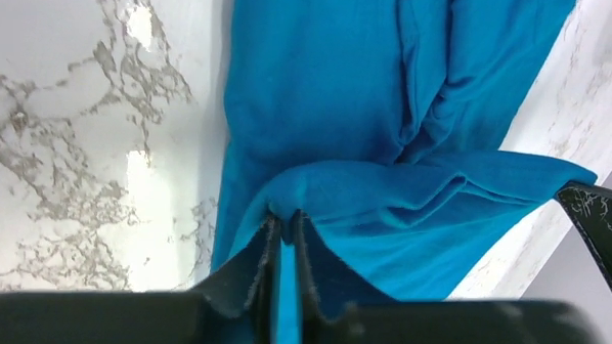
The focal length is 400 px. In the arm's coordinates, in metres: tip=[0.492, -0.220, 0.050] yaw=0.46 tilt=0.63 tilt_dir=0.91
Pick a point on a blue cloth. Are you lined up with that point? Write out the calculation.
Blue cloth: at (392, 43)
Spot straight below the gripper: (265, 197)
Gap right in the image: about 0.083 m
Gap up in the image: about 0.041 m
Image right, in the arm's axes = (cos(yaw), sin(yaw)) = (cos(0.46), sin(0.46)) = (0.896, 0.444)
Image up, in the arm's axes = (-sin(yaw), cos(yaw)) = (-0.444, 0.896)
Move = gap right * image right + gap up * image up = 0.083 * (0.896, 0.444) + 0.041 * (-0.444, 0.896) = (0.056, 0.074) m
Goal = tip + move = (0.492, -0.220) + (0.056, 0.074) = (0.548, -0.146) m
Length of the move = sqrt(0.056^2 + 0.074^2) = 0.093 m
Lined up (within 0.02 m)? 0.093 >= 0.02, so no
